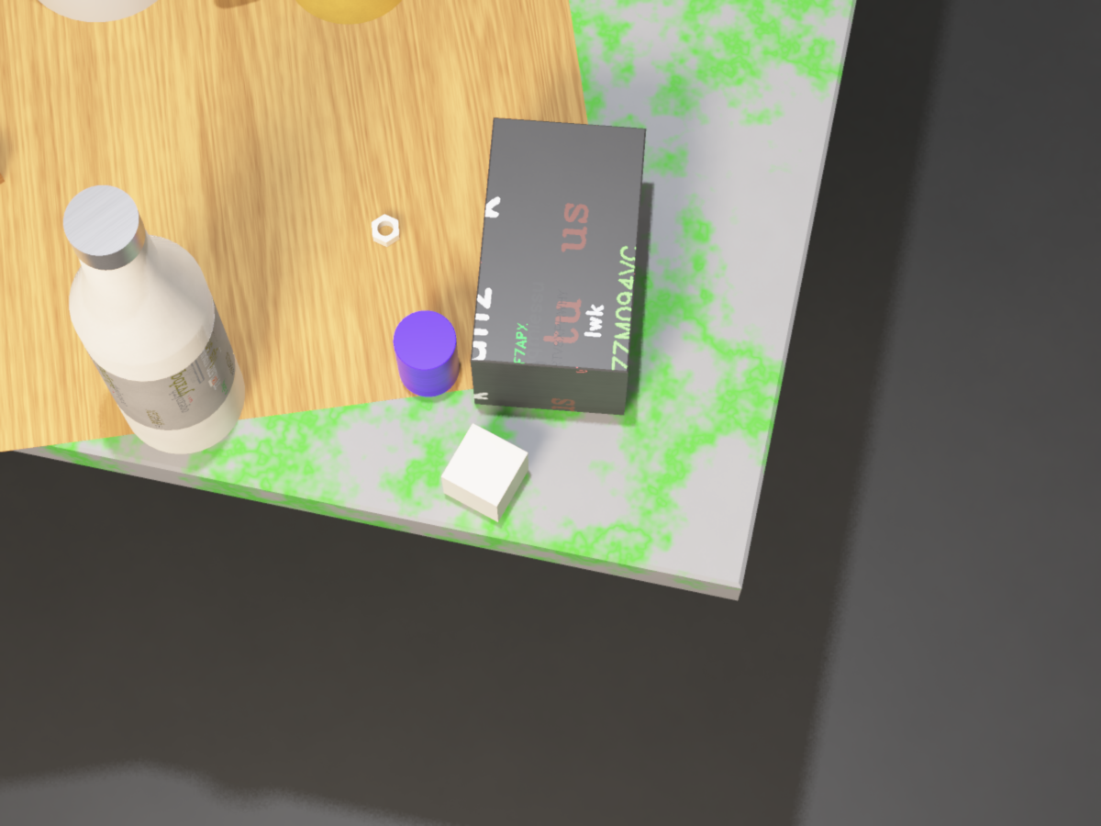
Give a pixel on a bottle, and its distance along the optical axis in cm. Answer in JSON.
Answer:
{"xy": [150, 326], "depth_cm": 105.5}

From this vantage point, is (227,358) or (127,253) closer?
(127,253)

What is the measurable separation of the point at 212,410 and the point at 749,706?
74.9 centimetres

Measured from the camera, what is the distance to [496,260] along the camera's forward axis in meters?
1.16

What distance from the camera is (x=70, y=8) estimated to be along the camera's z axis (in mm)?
1260

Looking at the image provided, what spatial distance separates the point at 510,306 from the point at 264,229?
0.508ft

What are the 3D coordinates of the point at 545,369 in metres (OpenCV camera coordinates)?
(-0.002, -0.020, 1.150)

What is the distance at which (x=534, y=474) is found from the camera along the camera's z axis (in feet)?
3.94

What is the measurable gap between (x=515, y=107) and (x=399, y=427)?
0.18 metres

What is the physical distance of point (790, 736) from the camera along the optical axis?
180.9 cm

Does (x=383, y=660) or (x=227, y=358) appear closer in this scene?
(x=227, y=358)

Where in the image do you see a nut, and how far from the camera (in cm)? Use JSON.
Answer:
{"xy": [385, 222], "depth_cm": 123.5}

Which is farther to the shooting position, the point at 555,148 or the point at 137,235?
the point at 555,148

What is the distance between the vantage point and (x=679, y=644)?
182.9 cm

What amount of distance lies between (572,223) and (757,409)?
13.3cm

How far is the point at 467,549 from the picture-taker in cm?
185.1

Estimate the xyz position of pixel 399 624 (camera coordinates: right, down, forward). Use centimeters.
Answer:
(-11.1, 15.5, 183.4)

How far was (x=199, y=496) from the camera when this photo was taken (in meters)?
1.86

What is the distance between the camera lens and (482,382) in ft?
3.86
